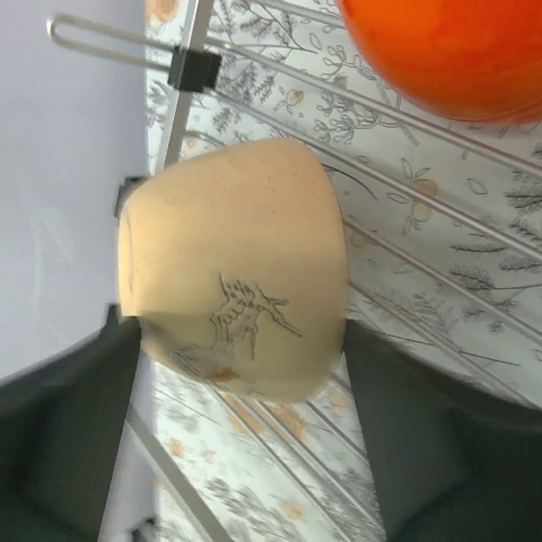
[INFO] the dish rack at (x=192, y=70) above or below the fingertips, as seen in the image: above
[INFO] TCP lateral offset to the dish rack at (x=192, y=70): left 25 mm
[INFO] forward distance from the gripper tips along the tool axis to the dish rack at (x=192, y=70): 131 mm
